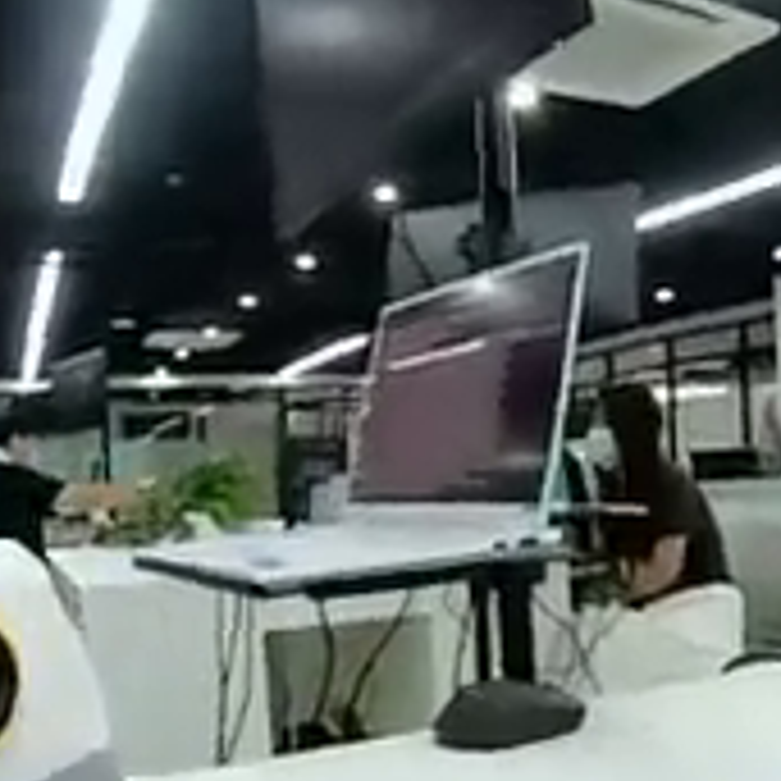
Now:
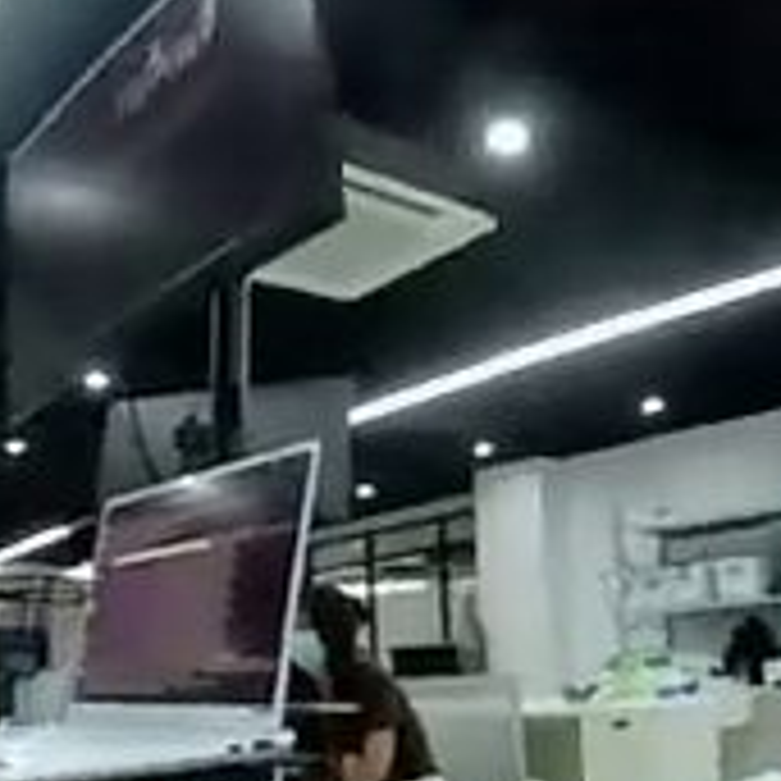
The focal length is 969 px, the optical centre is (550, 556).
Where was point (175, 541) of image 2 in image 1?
[449, 344]
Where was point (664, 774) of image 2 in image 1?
out of view
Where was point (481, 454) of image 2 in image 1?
out of view
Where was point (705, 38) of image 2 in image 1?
out of view
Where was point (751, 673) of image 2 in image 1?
out of view
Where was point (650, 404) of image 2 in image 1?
out of view
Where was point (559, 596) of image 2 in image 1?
out of view
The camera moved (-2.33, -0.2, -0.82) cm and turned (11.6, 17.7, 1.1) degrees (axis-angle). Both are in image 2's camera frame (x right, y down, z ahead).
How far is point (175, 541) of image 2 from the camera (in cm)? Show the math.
Same point in image 1: (449, 344)
Lens distortion: too large to triangulate
Depth ~ 84.9 cm
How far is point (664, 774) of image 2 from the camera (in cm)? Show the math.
Same point in image 1: out of view, so can't triangulate
Depth ~ 359.6 cm
